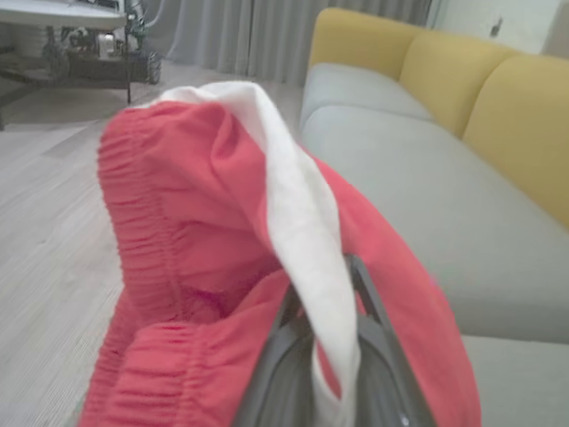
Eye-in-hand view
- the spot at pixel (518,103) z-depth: 118 centimetres.
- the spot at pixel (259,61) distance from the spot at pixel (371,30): 130 centimetres.
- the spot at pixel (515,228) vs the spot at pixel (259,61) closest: The spot at pixel (515,228).
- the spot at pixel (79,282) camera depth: 98 centimetres.
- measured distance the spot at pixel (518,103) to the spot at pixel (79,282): 136 centimetres.
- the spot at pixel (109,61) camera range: 252 centimetres.
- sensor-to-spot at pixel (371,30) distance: 254 centimetres.
